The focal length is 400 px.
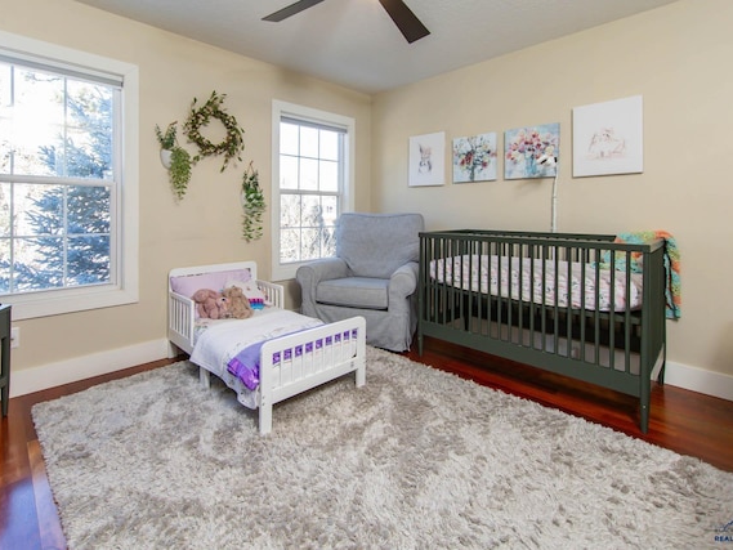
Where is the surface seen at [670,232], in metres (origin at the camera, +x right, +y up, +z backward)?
(1.84, 0.26, -2.50)

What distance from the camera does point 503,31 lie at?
109 inches

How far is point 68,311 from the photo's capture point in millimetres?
2415

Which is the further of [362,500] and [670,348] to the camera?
[670,348]

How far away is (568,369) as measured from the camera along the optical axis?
2.23 m

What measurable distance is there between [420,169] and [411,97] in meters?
0.70

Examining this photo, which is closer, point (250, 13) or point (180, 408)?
point (180, 408)

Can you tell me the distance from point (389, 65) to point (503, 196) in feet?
4.69

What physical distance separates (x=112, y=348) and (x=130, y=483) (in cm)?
141

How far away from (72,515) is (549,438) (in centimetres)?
189

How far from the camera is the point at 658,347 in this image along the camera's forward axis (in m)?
2.34

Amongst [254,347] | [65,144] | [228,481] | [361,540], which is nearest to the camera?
[361,540]

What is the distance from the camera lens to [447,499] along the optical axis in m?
1.46

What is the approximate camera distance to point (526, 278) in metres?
2.37

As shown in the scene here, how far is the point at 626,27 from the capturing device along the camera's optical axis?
2578 mm

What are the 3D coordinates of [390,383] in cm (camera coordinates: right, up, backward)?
(15, -65, -244)

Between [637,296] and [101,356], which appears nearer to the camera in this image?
[637,296]

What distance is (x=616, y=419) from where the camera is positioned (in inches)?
81.8

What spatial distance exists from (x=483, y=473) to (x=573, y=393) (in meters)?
1.08

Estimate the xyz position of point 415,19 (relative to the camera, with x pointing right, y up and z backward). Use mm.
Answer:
(227, 1191, -1897)

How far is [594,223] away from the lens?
2.81m

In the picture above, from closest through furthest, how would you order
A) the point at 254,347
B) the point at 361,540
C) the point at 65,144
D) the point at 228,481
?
the point at 361,540 < the point at 228,481 < the point at 254,347 < the point at 65,144

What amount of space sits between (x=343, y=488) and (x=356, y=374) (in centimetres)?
93
